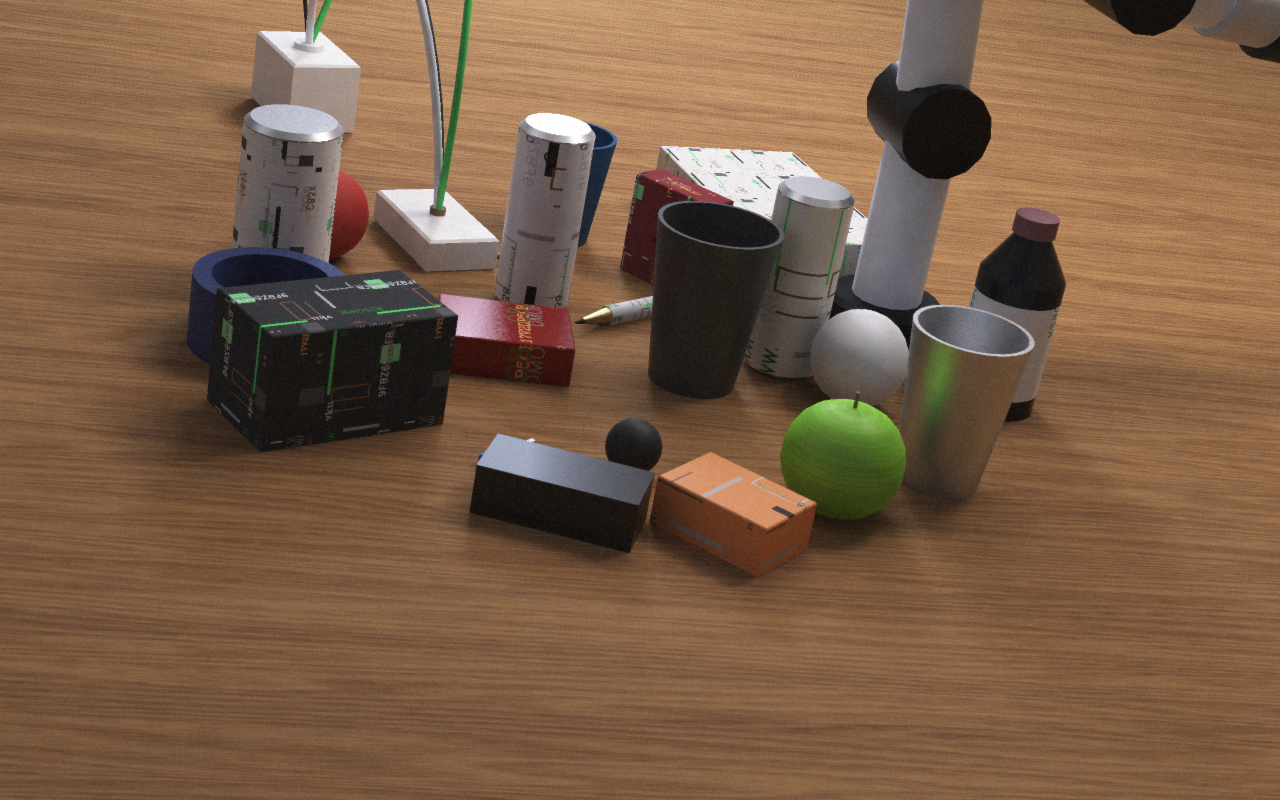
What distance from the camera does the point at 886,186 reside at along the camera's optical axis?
1501 mm

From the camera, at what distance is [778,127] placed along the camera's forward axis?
6.591 ft

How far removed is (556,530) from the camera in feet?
3.979

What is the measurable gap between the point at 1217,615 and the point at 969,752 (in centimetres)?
25.7

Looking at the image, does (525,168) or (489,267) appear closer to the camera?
(525,168)

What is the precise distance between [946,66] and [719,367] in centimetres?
26.3

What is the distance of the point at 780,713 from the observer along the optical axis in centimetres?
108.3

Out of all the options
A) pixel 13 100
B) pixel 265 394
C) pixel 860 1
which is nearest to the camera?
pixel 265 394

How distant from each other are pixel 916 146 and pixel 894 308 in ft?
0.419

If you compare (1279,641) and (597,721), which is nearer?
(597,721)

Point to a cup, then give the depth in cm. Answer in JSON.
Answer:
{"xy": [957, 395], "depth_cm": 130.2}

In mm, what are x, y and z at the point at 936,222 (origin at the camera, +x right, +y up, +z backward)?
(211, 126, -1511)

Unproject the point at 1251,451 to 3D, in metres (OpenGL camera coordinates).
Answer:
(0.430, -0.036, -1.494)

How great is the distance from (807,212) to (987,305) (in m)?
0.142

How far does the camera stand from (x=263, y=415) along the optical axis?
4.043ft

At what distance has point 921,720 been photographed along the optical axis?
1099 millimetres

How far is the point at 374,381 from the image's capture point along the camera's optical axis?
1.269 metres

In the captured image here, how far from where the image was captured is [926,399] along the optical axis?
4.311 feet
